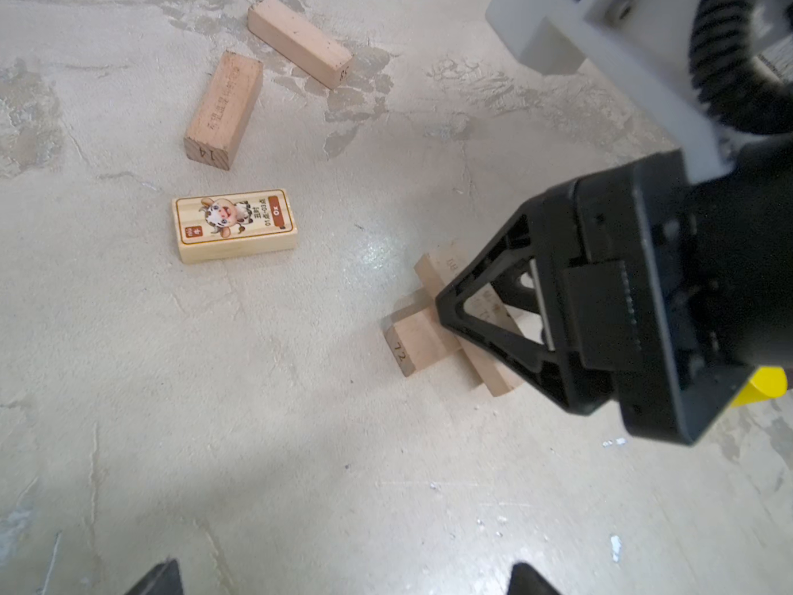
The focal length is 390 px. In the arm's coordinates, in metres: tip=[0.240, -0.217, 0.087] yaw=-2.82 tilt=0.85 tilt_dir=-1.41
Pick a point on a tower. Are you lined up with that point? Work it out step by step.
Tower: at (424, 345)
Going straight down, the gripper lands at: (307, 520)
Offset right in the image: about 0.056 m
Offset up in the image: about 0.074 m
Image right, in the arm's axes = (cos(yaw), sin(yaw)) = (cos(-2.82), sin(-2.82)) = (-0.949, -0.316)
Image up, in the arm's axes = (-sin(yaw), cos(yaw)) = (0.316, -0.949)
Move = offset right * image right + offset up * image up = 0.056 * (-0.949, -0.316) + 0.074 * (0.316, -0.949) = (-0.030, -0.088) m
New position = tip + move = (0.240, -0.217) + (-0.030, -0.088) = (0.210, -0.305) m
Distance to move = sqrt((-0.030)^2 + (-0.088)^2) = 0.093 m
Lined up (within 0.02 m)? 0.093 >= 0.02, so no
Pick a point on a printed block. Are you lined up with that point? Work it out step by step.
Printed block: at (235, 226)
Going straight down, the gripper lands at: (307, 520)
Offset right in the image: about -0.041 m
Offset up in the image: about 0.130 m
Image right, in the arm's axes = (cos(yaw), sin(yaw)) = (cos(-2.82), sin(-2.82)) = (-0.949, -0.316)
Image up, in the arm's axes = (-sin(yaw), cos(yaw)) = (0.316, -0.949)
Move = offset right * image right + offset up * image up = -0.041 * (-0.949, -0.316) + 0.130 * (0.316, -0.949) = (0.080, -0.110) m
New position = tip + move = (0.240, -0.217) + (0.080, -0.110) = (0.320, -0.327) m
Distance to move = sqrt(0.080^2 + (-0.110)^2) = 0.136 m
Lined up (within 0.02 m)? 0.136 >= 0.02, so no
